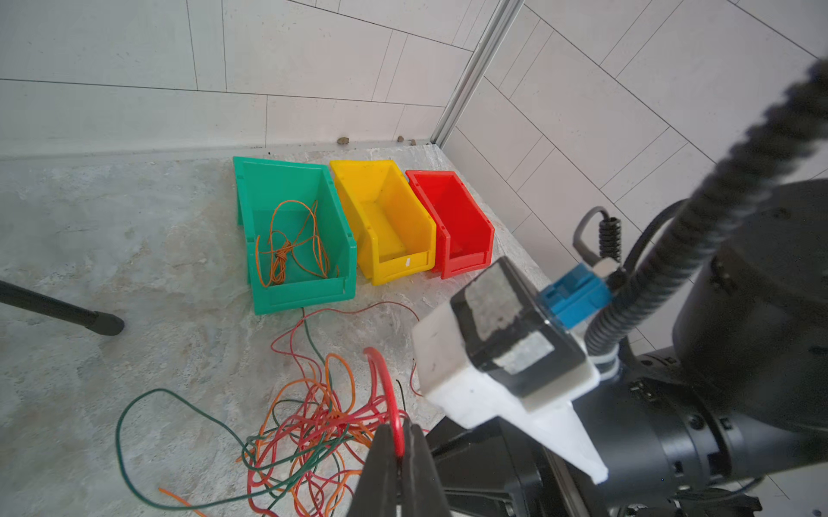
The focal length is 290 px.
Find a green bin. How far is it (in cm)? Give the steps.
Pixel: (271, 182)
Edges: (285, 162), (309, 304)
Span in pixels = √((309 − 285)² + (304 − 162)²) = 144 px
True span ≈ 18.0 cm
Distance from the camera = focal length × true span / span in pixels = 290 × 18.0 / 144 = 36.2 cm
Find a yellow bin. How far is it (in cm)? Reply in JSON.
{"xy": [389, 219], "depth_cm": 51.2}
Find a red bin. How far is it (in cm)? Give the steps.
Pixel: (464, 225)
Edges: (442, 171), (468, 271)
Span in pixels = √((468 − 442)² + (271 − 171)²) = 103 px
True span ≈ 18.1 cm
Distance from the camera = focal length × true span / span in pixels = 290 × 18.1 / 103 = 51.0 cm
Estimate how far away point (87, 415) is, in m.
0.240
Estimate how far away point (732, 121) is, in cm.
42.5
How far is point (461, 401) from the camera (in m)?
0.095
